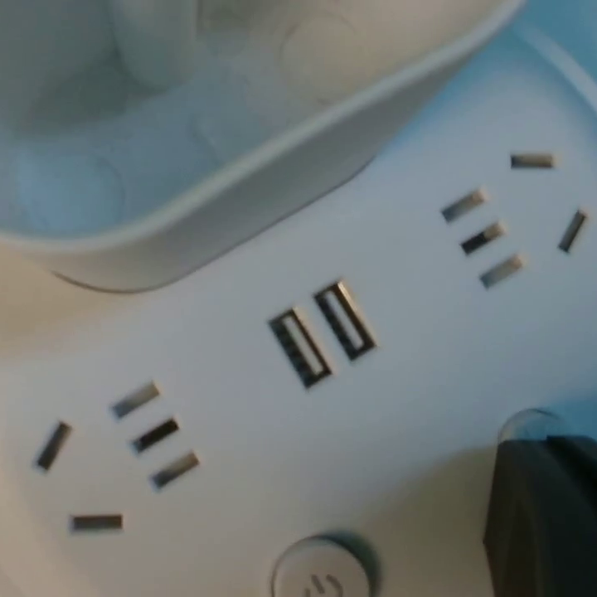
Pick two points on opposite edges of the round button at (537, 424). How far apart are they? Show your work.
True size ≈ 1.1 cm
Edge pixels: (499, 432), (561, 419)
Size in the image = √((561 − 499)² + (432 − 419)²) = 63 px
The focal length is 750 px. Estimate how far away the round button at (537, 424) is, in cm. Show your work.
Distance from the camera = focal length × true size / size in the image = 750 × 1.1 / 63 = 13.1 cm
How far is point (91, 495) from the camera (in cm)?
11.8
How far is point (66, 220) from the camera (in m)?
0.121
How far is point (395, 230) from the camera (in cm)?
12.3
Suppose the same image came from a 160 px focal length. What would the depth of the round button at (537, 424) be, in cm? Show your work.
Distance from the camera = focal length × true size / size in the image = 160 × 1.1 / 63 = 2.8 cm
